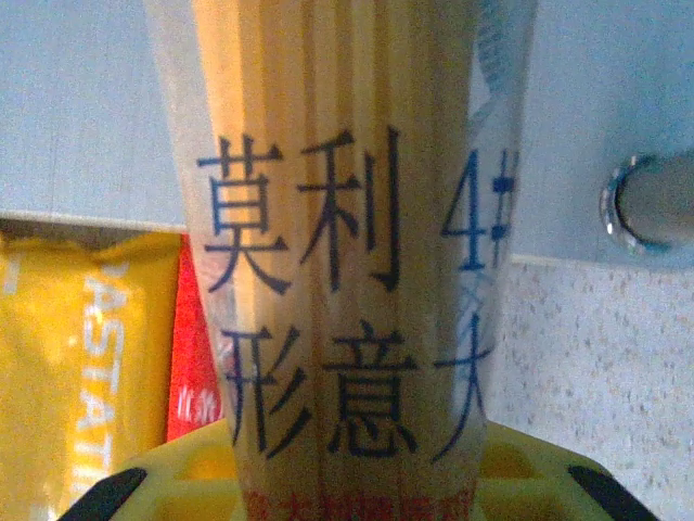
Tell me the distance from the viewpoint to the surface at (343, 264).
It's roughly 5.2 cm from the lens.
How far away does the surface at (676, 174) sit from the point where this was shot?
Close to 11.1 cm.
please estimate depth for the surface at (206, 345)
Somewhere near 16.6 cm.
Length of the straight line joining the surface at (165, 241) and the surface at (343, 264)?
roughly 14.3 cm
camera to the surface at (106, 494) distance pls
It's 5.6 cm away.
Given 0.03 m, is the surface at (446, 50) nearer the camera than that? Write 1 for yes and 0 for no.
0
